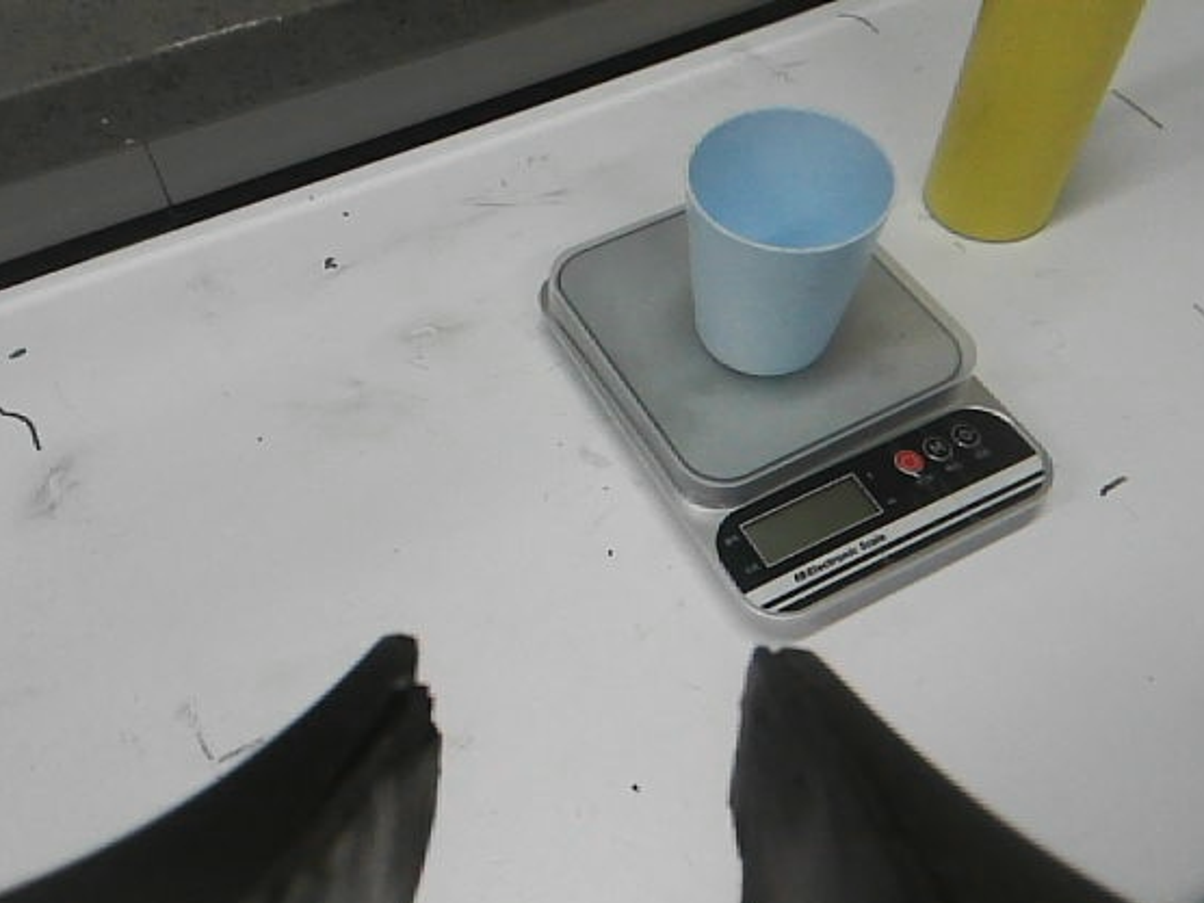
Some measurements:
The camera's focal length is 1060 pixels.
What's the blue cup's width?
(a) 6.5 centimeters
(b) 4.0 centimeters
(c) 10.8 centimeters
a
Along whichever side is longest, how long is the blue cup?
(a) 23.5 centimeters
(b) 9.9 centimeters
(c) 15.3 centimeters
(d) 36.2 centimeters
b
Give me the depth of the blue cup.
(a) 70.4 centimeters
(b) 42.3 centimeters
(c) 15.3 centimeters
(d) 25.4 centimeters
b
